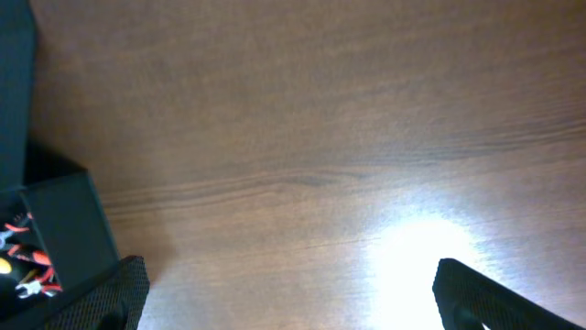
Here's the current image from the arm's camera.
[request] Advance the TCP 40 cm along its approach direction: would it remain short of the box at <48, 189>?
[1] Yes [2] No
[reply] 2
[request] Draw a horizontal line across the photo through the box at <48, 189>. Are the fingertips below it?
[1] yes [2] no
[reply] 1
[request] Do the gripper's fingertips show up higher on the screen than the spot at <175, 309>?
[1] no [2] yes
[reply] 2
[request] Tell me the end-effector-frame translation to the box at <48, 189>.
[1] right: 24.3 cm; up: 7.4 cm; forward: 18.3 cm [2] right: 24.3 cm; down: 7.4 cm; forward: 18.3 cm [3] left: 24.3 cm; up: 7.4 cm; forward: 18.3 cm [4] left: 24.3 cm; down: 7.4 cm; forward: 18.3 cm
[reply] 4
